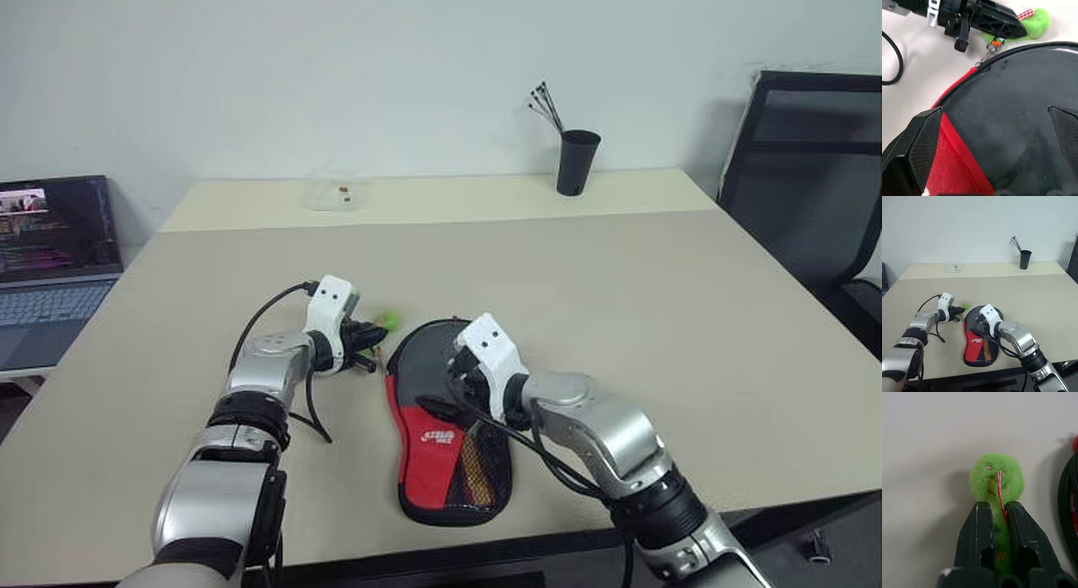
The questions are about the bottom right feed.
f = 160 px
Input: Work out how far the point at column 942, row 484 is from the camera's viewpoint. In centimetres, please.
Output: Looks like 11.4 cm.
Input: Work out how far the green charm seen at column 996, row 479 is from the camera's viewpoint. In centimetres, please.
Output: Looks like 9.2 cm.
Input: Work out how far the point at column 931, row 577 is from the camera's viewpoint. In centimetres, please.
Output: Looks like 8.4 cm.
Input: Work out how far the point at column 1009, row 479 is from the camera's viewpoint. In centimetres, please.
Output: Looks like 9.5 cm.
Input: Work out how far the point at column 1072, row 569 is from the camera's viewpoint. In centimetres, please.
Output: Looks like 9.4 cm.
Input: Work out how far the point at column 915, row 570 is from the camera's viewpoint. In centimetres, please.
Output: Looks like 8.6 cm.
